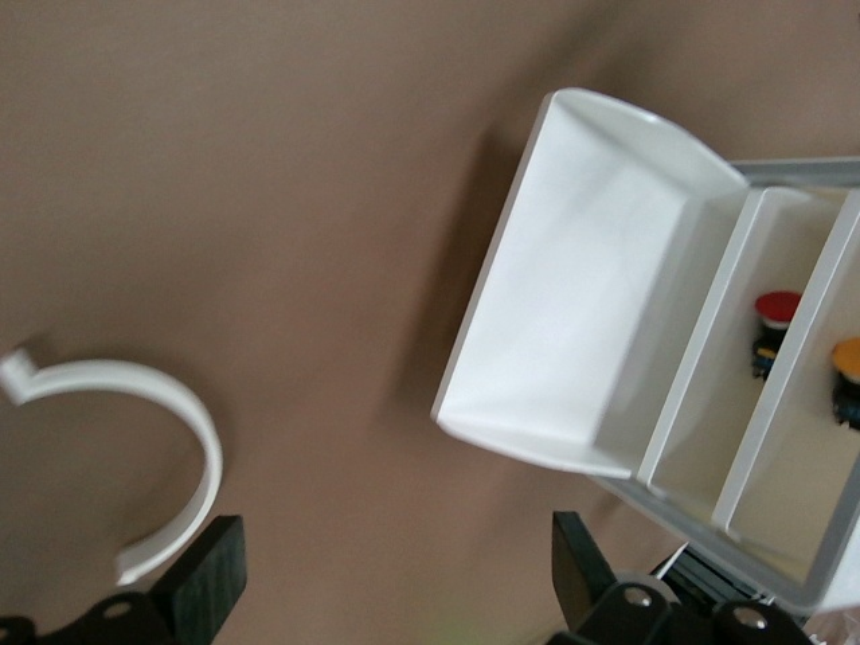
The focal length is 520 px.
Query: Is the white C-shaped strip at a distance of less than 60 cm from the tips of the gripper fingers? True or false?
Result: True
